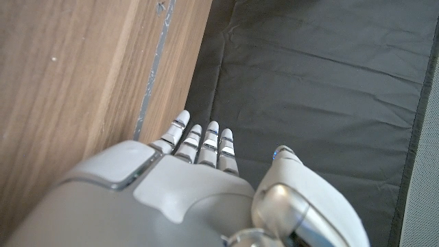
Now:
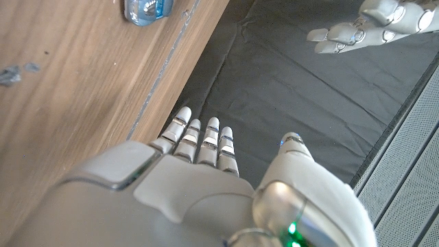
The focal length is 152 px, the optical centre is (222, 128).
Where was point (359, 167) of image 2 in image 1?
[408, 141]
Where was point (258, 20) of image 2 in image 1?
[243, 23]
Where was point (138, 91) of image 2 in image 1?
[119, 112]
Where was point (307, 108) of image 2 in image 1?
[324, 93]
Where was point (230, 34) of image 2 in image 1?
[218, 45]
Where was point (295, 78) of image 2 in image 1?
[300, 66]
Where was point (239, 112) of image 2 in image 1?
[250, 121]
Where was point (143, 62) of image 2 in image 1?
[116, 67]
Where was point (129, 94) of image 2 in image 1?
[104, 115]
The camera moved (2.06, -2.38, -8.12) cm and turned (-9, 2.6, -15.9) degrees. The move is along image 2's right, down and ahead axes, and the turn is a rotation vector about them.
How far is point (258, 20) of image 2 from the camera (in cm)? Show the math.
Match in image 1: (243, 23)
Lens distortion: small, but non-square pixels can throw off triangulation
Depth by eye: about 57.1 cm
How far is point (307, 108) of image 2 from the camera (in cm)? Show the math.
Match in image 1: (324, 93)
Lens distortion: small
Without the rotation = (324, 93) rotated by (9, -2.6, 15.9) degrees = (326, 98)
Disparity in x = 326 - 307 = 19 px
Pixels from centre = 326 - 222 = 104 px
Depth = (focal length * move right - pixels from centre * move ahead) / disparity = (152 * 2.06 - 104 * (-8.12)) / 19 = (313.12 - (-844.48)) / 19 = 1157.6 / 19 = 60.9 cm
